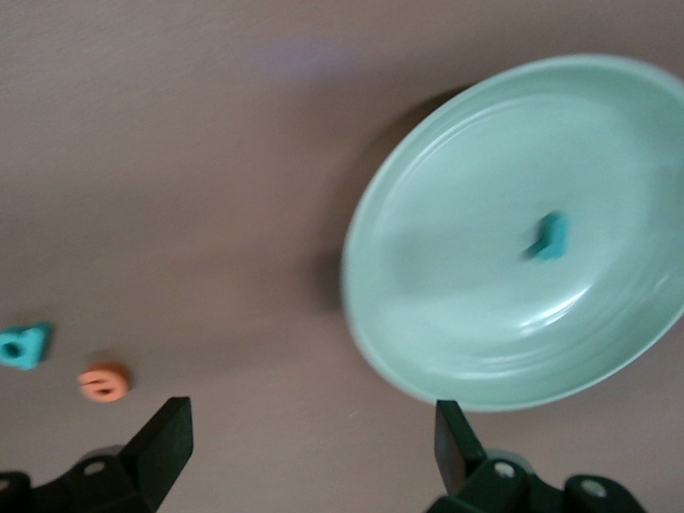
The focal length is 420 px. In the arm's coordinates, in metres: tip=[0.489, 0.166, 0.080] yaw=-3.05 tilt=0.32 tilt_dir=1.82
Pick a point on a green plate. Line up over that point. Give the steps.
Green plate: pixel (461, 320)
Spot straight below the gripper: (316, 296)
Error right in the image ≈ 0.087 m
Error up in the image ≈ -0.017 m
Image right, in the arm's axes = (cos(yaw), sin(yaw)) = (cos(-3.05), sin(-3.05)) = (-0.996, -0.091)
Image up, in the arm's axes = (-sin(yaw), cos(yaw)) = (0.091, -0.996)
Move = error right * image right + error up * image up = 0.087 * (-0.996, -0.091) + (-0.017) * (0.091, -0.996) = (-0.088, 0.009) m
Target = tip + move = (0.489, 0.166) + (-0.088, 0.009) = (0.401, 0.175) m
Distance to move = sqrt((-0.088)^2 + 0.009^2) = 0.088 m
Already lined up (within 0.02 m)? 0.088 >= 0.02, so no
